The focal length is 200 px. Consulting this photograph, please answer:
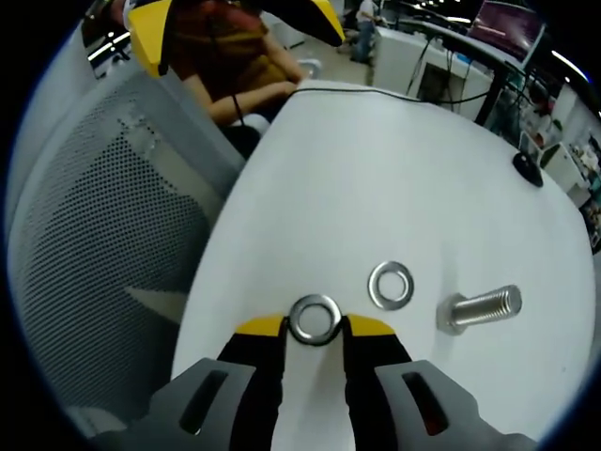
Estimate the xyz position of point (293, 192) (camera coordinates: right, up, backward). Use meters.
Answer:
(-0.011, 0.033, -0.170)

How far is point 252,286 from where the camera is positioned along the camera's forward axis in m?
0.134

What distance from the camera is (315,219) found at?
15.7cm

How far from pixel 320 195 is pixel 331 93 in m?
0.210

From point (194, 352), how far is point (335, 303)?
0.112 metres

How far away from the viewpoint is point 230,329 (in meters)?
0.120

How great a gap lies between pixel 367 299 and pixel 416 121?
0.256 metres

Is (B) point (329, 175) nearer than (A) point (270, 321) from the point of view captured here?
No

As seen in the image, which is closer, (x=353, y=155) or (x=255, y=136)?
(x=353, y=155)

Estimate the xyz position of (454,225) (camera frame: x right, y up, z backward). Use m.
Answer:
(0.138, 0.005, -0.150)

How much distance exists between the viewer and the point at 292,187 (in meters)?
0.173

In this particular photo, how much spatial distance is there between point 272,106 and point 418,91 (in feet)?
5.784

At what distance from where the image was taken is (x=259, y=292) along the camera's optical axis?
13.2 cm

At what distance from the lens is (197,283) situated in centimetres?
13.5

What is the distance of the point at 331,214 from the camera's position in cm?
15.8

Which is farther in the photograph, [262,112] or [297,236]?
[262,112]

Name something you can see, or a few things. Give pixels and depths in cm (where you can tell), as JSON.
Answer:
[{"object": "loose washer", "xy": [392, 283], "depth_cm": 13.1}, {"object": "mesh chair", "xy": [102, 253]}]

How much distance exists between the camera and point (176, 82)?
106mm
